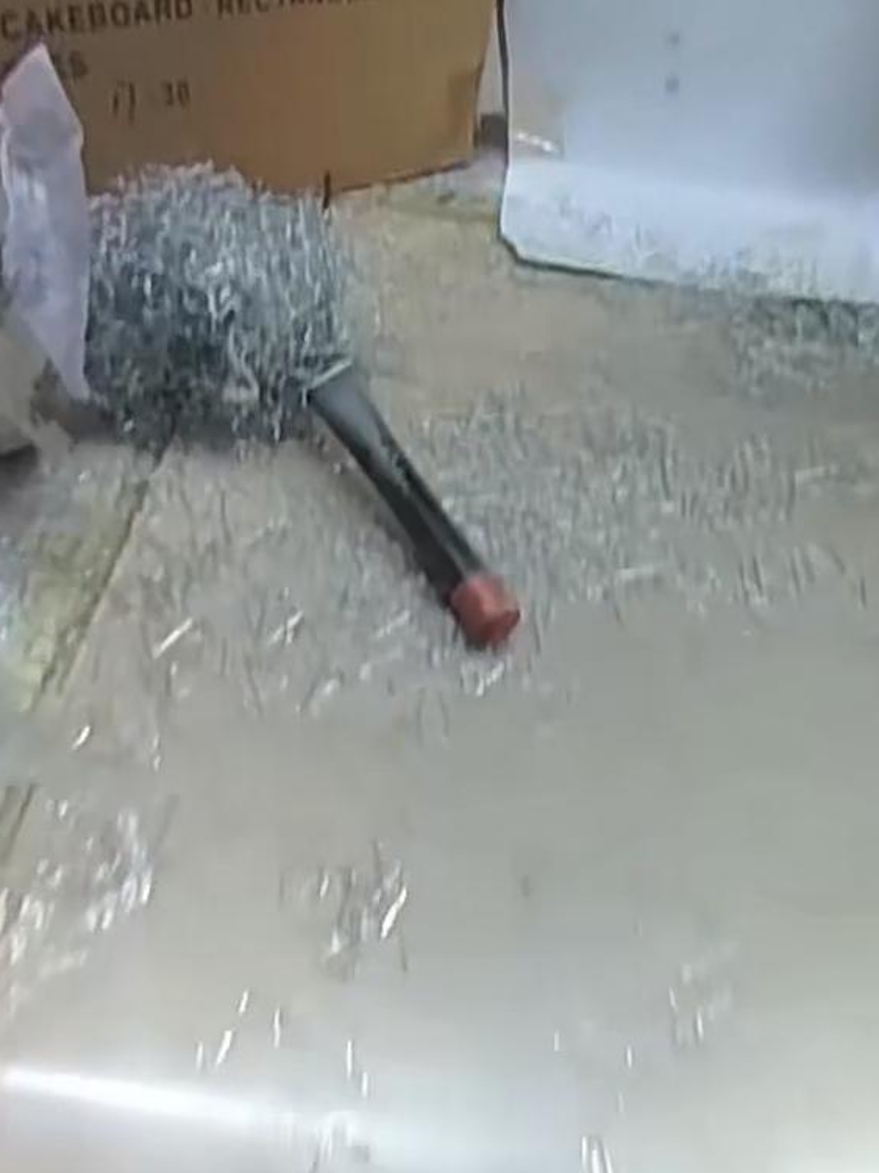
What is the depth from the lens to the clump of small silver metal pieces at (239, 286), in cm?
63.6
